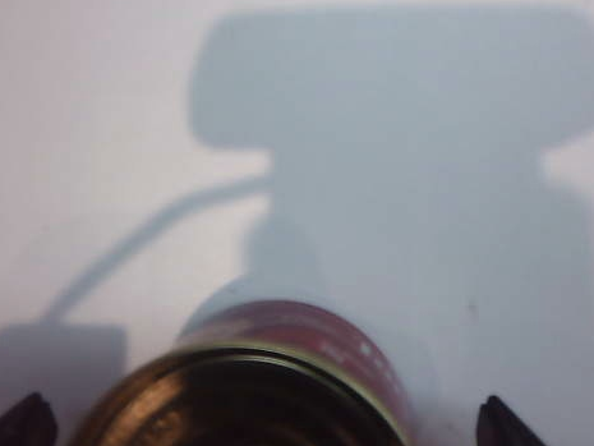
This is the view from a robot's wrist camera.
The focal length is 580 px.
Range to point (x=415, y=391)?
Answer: 12.0 centimetres
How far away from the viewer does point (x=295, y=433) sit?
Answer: 8.6 centimetres
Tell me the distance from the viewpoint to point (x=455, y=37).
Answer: 11.4 centimetres
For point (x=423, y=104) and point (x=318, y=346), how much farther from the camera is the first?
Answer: 2.2 centimetres
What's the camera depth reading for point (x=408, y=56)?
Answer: 11.5 centimetres
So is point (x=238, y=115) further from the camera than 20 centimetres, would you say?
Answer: No
